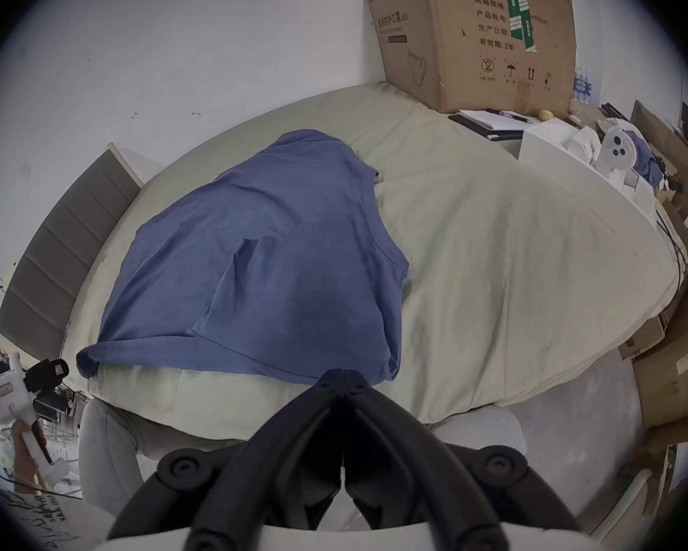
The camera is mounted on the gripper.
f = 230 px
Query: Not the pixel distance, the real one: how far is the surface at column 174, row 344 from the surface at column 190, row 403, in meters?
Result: About 0.076 m
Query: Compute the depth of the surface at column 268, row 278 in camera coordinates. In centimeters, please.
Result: About 25.1 cm
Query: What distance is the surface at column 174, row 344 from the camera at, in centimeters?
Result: About 22.4 cm
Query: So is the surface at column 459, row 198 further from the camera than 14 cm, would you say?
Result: Yes
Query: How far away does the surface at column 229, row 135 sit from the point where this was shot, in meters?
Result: About 0.780 m
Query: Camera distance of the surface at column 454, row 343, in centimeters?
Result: About 17.9 cm
